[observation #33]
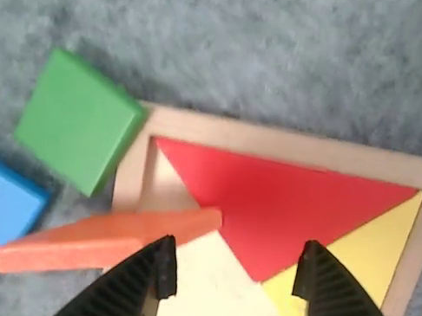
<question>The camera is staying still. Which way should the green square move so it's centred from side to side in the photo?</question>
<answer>right</answer>
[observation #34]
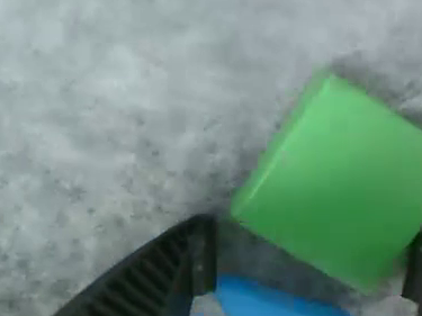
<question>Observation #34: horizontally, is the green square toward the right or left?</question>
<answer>right</answer>
